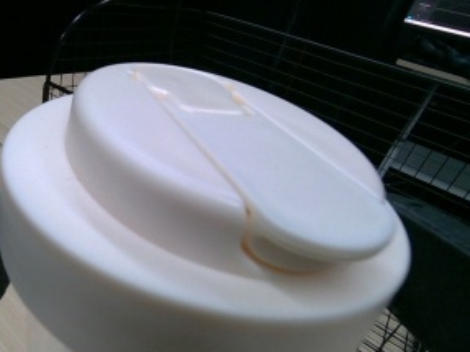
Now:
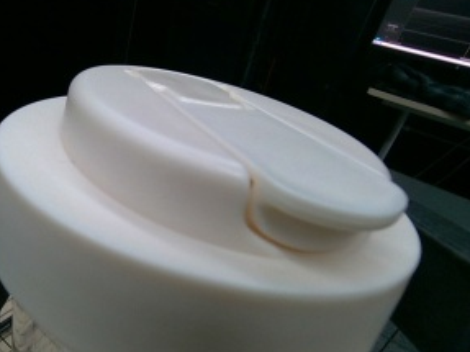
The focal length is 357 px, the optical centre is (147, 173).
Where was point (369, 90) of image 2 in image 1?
[397, 61]
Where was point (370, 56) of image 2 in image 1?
[401, 33]
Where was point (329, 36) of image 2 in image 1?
[363, 13]
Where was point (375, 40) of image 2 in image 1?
[407, 18]
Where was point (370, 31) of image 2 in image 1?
[402, 11]
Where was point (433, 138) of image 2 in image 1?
[458, 114]
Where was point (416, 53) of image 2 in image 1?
[446, 31]
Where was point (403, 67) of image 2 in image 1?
[431, 40]
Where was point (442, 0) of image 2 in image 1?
out of view
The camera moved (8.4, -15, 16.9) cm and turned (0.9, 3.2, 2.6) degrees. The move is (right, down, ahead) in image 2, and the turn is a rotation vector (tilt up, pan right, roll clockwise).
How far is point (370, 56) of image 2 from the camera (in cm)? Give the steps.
Match in image 1: (401, 33)
Lens distortion: small
With the camera's turn undone = (401, 33) rotated by (-0.9, -3.2, -2.6) degrees = (365, 34)
Parallax in y = 34 - 56 = -22 px
Pixels from centre = 34 - 173 = -139 px
Depth = (focal length * move down - pixels from centre * move ahead) / parallax = (357 * (-15) - (-139) * 16.9) / (-22) = (-5355 - (-2349.1)) / (-22) = -3005.9 / (-22) = 136.6 cm
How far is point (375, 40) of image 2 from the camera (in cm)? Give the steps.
Match in image 1: (407, 18)
Lens distortion: small
With the camera's turn undone = (407, 18) rotated by (-0.9, -3.2, -2.6) degrees = (369, 20)
Parallax in y = 20 - 40 = -20 px
Pixels from centre = 20 - 173 = -153 px
Depth = (focal length * move down - pixels from centre * move ahead) / parallax = (357 * (-15) - (-153) * 16.9) / (-20) = (-5355 - (-2585.7)) / (-20) = -2769.3 / (-20) = 138.5 cm
